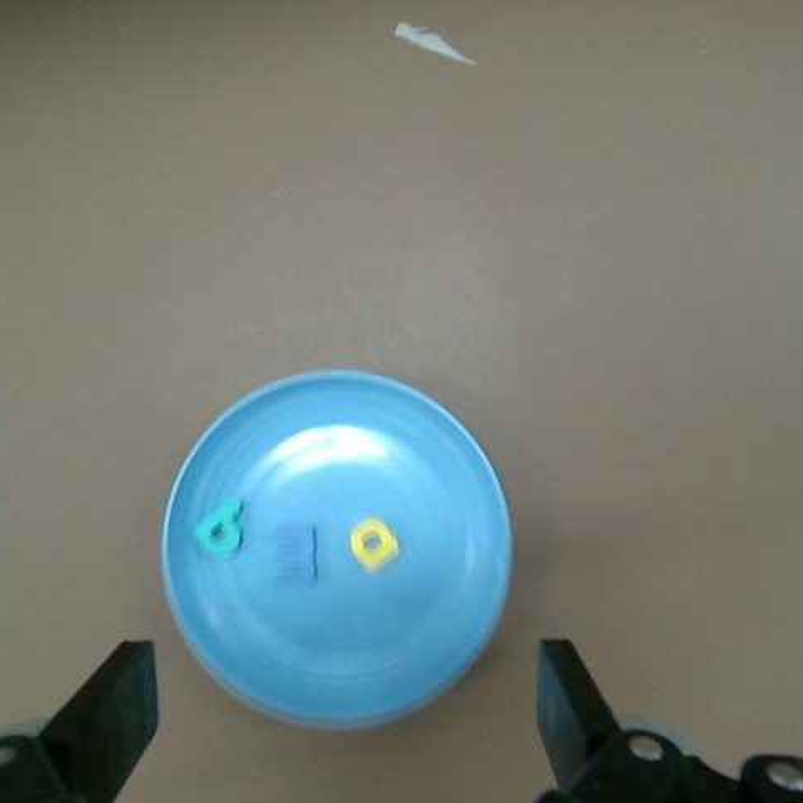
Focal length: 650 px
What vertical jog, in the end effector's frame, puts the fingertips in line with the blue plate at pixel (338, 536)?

Move 3.3 cm down.

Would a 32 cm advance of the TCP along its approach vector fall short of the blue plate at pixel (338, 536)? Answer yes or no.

no

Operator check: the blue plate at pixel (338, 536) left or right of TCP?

For the blue plate at pixel (338, 536), it's left.

